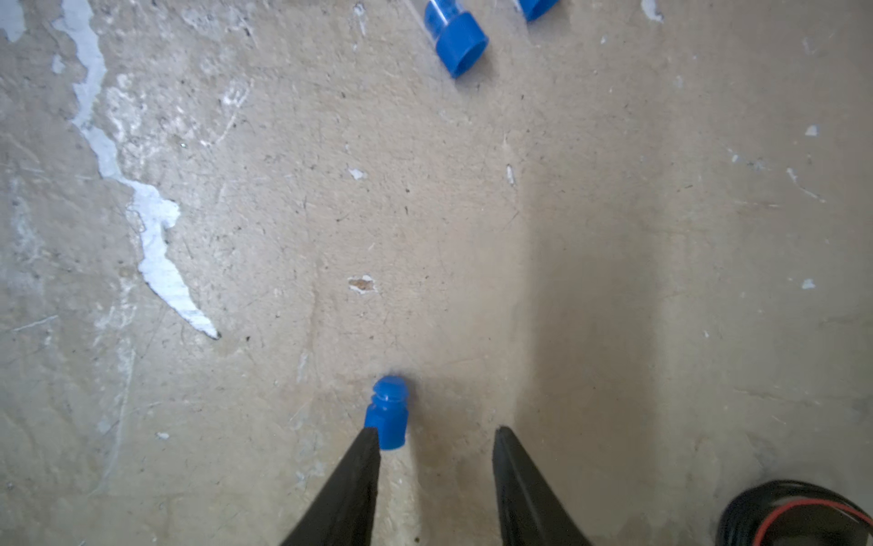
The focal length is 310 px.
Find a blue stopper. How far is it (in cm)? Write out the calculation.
Location: (386, 417)
Edges: (366, 409), (408, 415)
Apparent span = sqrt((408 - 366)^2 + (415 - 409)^2) = 42 px
True span ≈ 1.5 cm
Distance from the camera = focal length * true span / apparent span = 310 * 1.5 / 42 = 11.1 cm
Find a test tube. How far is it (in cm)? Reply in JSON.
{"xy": [459, 38], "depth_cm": 10.1}
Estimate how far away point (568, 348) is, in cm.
13.4
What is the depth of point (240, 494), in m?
0.114
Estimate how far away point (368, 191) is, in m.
0.113
